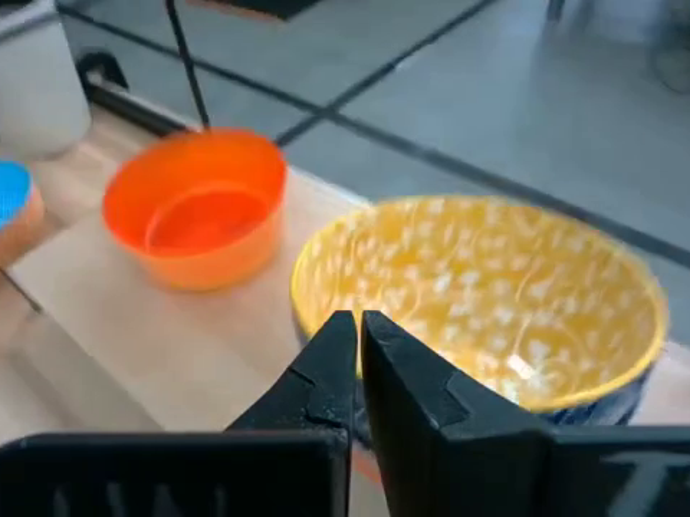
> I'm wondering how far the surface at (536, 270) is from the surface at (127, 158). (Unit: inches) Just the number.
17.1
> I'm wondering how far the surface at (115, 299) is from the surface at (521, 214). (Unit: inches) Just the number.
9.8
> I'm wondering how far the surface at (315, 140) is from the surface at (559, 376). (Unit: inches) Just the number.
69.3
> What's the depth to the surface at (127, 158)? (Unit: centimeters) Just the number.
47.9
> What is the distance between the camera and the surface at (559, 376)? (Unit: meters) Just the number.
0.171
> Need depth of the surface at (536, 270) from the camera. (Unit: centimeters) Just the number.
19.1
